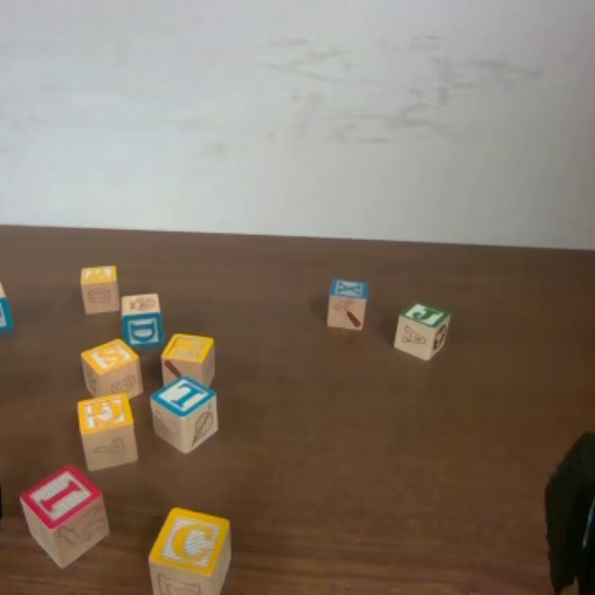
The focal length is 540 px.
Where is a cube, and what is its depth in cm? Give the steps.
Location: (61, 503)
Opposite edges: (44, 481), (88, 547)
Size in pixels = √((88 - 44)² + (547 - 481)²) = 79 px
Real size ≈ 4.0 cm
Distance from the camera = focal length × real size / size in pixels = 540 × 4.0 / 79 = 27.3 cm
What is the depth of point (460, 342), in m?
0.438
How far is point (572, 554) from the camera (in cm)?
8.6
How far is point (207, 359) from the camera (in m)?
0.370
